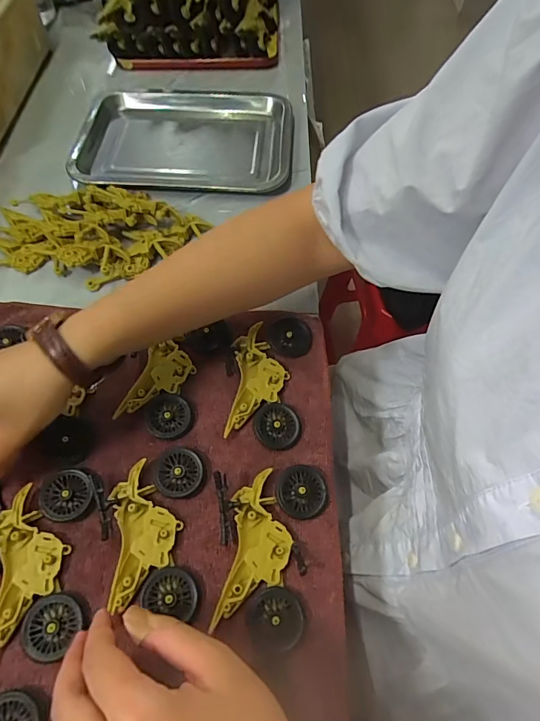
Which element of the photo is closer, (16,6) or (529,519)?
(529,519)

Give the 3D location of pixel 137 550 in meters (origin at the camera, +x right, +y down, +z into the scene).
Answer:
(-0.092, 0.132, 0.295)

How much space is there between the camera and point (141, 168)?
50.2 centimetres

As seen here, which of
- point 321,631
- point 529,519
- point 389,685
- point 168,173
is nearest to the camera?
point 529,519

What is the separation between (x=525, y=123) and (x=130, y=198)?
352 millimetres

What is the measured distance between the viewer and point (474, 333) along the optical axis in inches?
8.85

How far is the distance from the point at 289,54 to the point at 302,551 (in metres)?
0.69

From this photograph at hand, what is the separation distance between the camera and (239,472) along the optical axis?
32.8 cm

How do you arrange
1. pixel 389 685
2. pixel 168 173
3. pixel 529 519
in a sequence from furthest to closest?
pixel 168 173 > pixel 389 685 > pixel 529 519

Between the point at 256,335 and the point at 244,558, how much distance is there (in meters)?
0.18

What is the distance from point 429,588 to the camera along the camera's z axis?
287mm

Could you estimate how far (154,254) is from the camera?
1.408 feet

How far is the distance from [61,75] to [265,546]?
0.71 metres

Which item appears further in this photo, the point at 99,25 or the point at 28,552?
the point at 99,25

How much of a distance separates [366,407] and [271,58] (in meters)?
0.52

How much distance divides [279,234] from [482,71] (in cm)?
15.1

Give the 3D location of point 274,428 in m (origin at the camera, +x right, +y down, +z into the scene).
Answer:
(0.004, 0.055, 0.340)

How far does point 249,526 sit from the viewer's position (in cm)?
30.1

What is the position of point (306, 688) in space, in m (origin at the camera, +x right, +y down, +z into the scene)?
(0.021, 0.193, 0.250)

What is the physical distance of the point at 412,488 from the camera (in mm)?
339

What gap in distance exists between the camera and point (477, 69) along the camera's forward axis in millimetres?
217

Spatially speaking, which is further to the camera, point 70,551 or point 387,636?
point 387,636

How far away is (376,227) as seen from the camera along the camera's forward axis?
0.28 m
